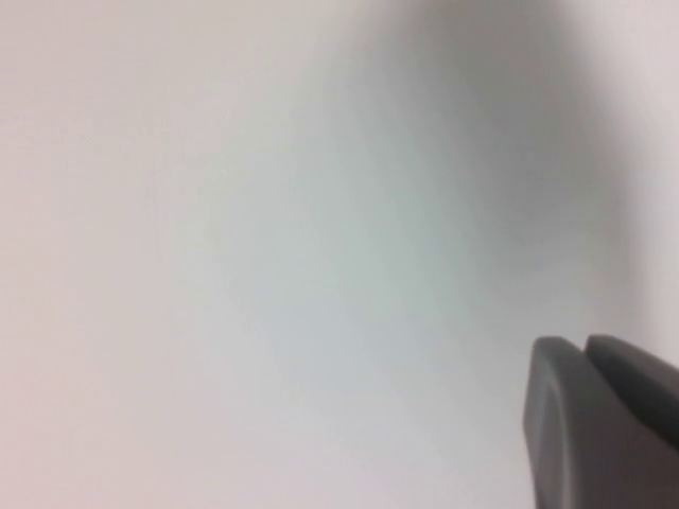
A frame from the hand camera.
(1) Please give distance of the surface at (257, 358) from the surface at (126, 308). Answer in inches.
Solution: About 3.4 in apart.
(2) From this vantage point, how far off is the surface at (162, 231)? Answer in inches.
Solution: 15.5 in from the camera.
(3) Find the depth of the surface at (166, 383). Answer in inches.
Solution: That's 15.6 in.
